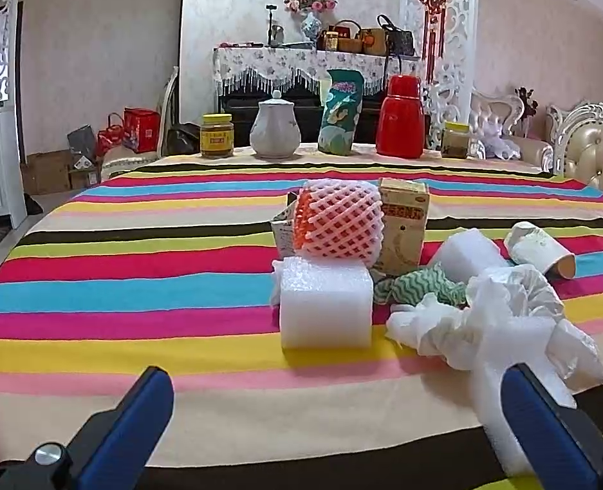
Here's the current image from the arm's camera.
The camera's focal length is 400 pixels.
The distance from the camera to pixel (119, 257) comes out to 43.3 centimetres.
A string stretched from pixel (119, 257) to pixel (300, 56) would measure 248.6 centimetres.
From where the picture was taken, pixel (300, 56) is about 253.4 centimetres away.
Comparing pixel (322, 246) with pixel (266, 94), the object at greater depth is pixel (266, 94).
Relative to the camera, pixel (421, 329) sits at a depth of 25.6 centimetres.
